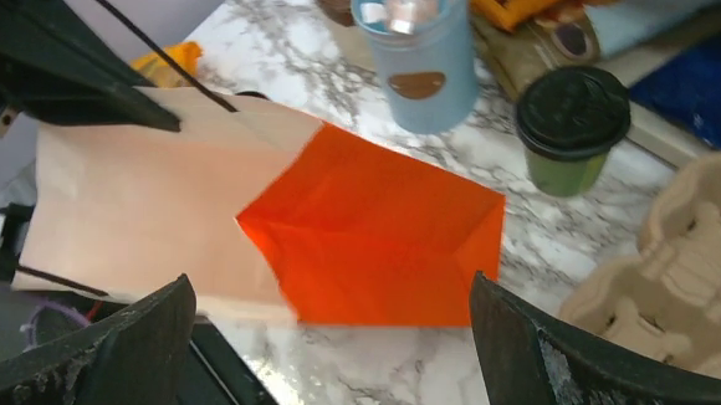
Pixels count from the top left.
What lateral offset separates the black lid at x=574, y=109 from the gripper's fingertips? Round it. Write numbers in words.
Right by nineteen centimetres.
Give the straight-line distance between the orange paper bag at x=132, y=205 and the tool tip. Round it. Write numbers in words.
Eighteen centimetres.
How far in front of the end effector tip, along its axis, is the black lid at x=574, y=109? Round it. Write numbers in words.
Twenty-four centimetres.
